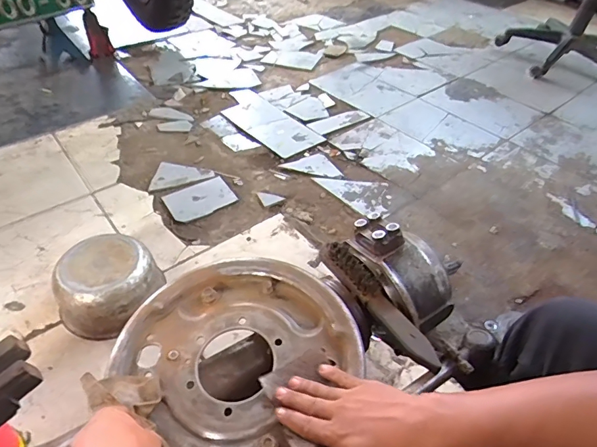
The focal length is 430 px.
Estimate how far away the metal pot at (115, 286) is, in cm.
95.8
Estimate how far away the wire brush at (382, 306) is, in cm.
57.8
